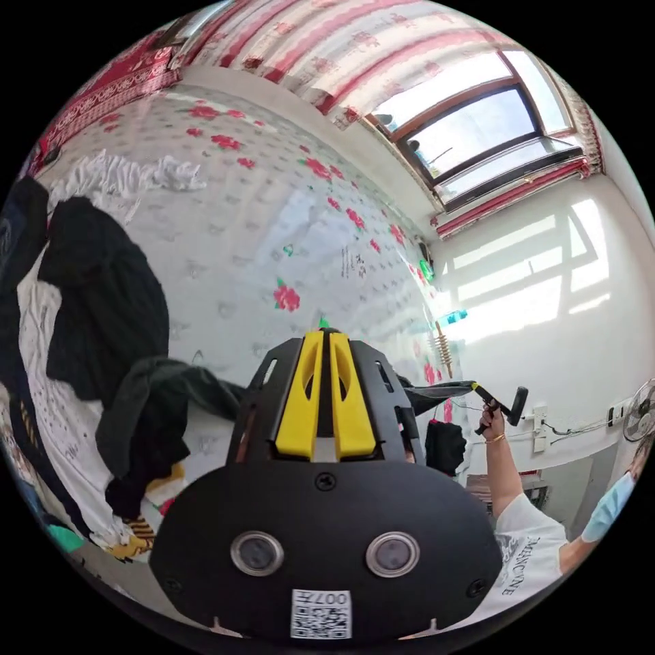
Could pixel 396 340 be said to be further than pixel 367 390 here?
Yes

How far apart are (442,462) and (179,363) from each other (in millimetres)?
1034

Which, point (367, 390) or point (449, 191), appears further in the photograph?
point (449, 191)

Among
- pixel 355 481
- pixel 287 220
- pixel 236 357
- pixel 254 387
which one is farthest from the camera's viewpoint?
pixel 287 220

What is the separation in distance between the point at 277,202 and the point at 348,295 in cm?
43.3

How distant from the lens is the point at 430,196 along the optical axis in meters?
1.261

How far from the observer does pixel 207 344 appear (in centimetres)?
34.5

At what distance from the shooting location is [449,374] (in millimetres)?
1181

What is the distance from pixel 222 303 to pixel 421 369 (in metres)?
0.952

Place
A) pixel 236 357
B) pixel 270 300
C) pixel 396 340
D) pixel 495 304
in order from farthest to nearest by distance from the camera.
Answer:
1. pixel 495 304
2. pixel 396 340
3. pixel 270 300
4. pixel 236 357

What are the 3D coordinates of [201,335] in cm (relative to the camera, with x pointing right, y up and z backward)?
(-26.3, -0.4, -34.1)

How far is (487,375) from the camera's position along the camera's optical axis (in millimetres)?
1106

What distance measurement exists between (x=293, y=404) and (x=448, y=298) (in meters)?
1.823

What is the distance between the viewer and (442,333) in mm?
1190

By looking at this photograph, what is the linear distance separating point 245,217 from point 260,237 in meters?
0.084

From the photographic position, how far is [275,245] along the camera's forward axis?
531 mm

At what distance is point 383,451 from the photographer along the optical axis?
0.192 ft

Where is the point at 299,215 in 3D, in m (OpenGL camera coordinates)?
(-0.117, 0.441, -0.637)

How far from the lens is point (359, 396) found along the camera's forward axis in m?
0.079

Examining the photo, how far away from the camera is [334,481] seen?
0.047 meters

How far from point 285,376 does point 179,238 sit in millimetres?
491

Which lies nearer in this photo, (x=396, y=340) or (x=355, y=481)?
(x=355, y=481)

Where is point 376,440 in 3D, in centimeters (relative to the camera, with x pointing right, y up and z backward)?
(1.7, -3.9, -6.3)
